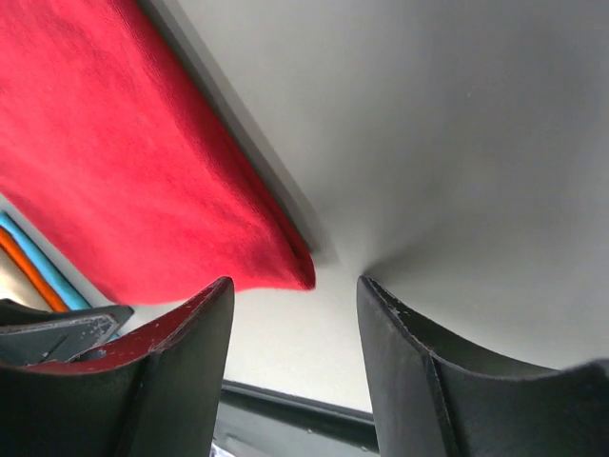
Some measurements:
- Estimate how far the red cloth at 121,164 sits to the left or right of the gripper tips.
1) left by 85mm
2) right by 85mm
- 1
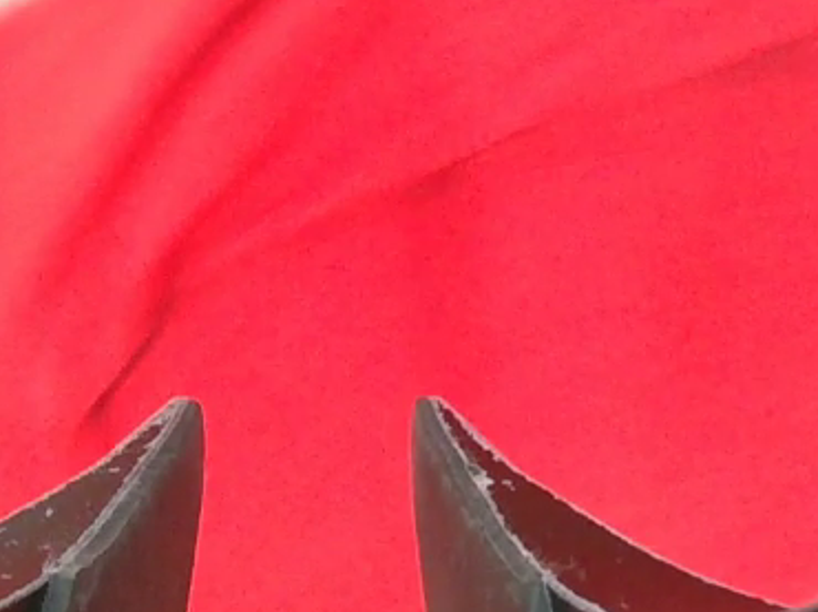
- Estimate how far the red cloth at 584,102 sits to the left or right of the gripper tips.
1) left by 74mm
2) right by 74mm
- 2
